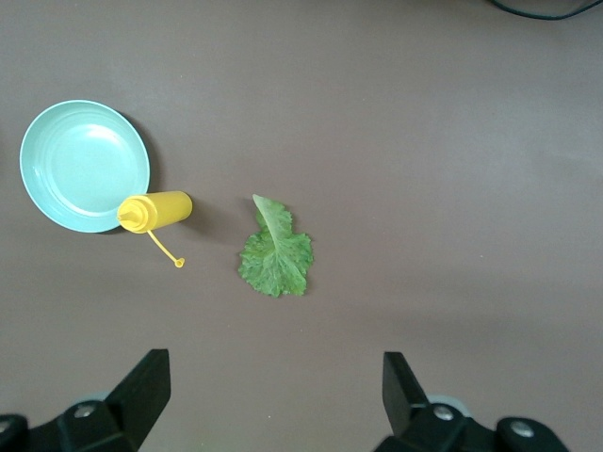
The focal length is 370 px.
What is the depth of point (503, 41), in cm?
53.1
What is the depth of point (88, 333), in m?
0.62
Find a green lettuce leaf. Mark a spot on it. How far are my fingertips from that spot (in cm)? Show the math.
Where the fingertips would meet: at (279, 360), depth ≈ 16.4 cm
Green lettuce leaf: at (275, 252), depth ≈ 56.5 cm
Forward = object depth - fingertip depth = 56.5 - 16.4 = 40.1 cm
Right of the fingertips ≈ -3.3 cm
Down from the fingertips ≈ -2.1 cm
Total distance = √(forward² + right² + down²) = √(40.1² + (-3.3)² + (-2.1)²) = 40.3 cm
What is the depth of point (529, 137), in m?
0.55
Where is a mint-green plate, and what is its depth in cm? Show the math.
Pixel: (83, 164)
Edges: (43, 212), (122, 116)
Span in pixels = √((122 - 43)² + (212 - 116)²) = 124 px
Physical span ≈ 19.7 cm
Depth = focal length × physical span / span in pixels = 370 × 19.7 / 124 = 58.8 cm
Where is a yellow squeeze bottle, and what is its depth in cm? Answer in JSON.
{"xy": [155, 211], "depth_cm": 44.6}
